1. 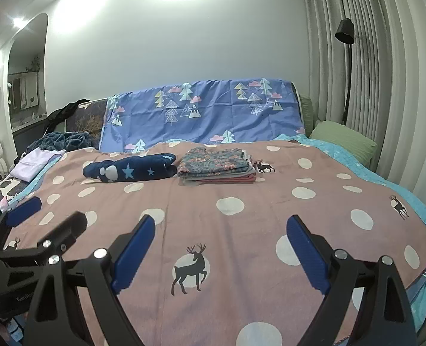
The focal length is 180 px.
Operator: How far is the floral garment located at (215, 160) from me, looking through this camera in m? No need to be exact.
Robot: 0.6
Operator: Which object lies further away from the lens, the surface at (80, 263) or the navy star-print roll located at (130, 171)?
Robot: navy star-print roll located at (130, 171)
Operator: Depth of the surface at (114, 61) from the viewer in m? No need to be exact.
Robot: 1.2
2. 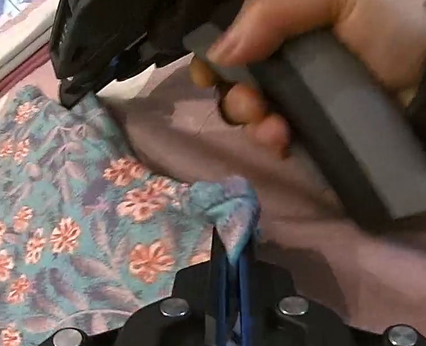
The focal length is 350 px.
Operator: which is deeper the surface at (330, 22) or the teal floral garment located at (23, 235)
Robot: teal floral garment located at (23, 235)
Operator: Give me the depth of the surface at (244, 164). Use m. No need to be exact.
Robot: 0.2
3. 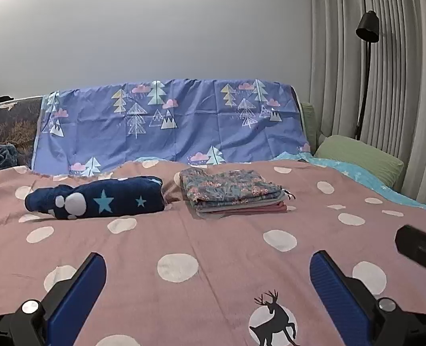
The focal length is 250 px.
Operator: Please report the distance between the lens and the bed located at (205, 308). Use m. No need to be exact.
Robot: 0.3
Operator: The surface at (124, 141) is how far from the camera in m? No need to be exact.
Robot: 1.1
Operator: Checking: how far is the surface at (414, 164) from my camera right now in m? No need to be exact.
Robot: 0.9
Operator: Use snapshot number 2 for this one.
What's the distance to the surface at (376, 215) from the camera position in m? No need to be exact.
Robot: 0.1
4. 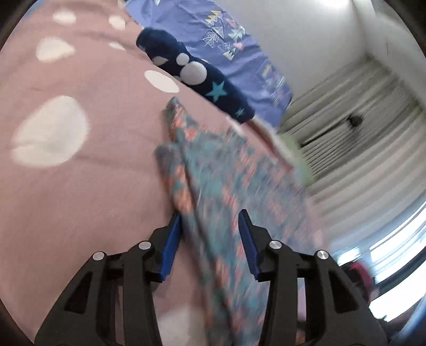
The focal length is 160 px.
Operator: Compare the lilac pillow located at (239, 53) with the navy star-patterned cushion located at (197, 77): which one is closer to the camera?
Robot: navy star-patterned cushion
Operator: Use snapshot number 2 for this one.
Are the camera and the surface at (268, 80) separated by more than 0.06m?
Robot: Yes
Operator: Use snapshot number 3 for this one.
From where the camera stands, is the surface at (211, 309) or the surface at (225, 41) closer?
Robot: surface at (211, 309)
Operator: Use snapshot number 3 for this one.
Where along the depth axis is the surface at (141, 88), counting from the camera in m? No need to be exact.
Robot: 1.2
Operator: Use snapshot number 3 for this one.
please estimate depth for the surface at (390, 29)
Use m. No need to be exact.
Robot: 0.9
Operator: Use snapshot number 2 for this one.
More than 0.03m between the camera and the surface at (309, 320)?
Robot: Yes
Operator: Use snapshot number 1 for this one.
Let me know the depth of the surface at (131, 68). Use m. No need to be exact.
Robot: 1.3
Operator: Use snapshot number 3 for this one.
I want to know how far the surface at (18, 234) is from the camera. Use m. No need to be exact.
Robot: 0.4
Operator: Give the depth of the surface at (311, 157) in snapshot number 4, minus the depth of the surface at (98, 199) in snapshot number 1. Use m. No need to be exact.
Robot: 0.9
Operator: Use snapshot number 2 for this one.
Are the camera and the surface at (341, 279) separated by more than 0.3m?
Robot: No
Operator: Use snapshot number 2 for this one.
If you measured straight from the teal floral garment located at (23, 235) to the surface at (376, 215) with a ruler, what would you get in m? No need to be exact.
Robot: 0.2
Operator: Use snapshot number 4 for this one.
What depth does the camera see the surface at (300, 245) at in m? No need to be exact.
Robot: 0.3
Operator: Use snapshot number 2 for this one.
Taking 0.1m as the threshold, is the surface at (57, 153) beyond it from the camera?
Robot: Yes
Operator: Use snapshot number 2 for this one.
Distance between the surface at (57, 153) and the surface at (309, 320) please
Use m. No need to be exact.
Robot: 0.2
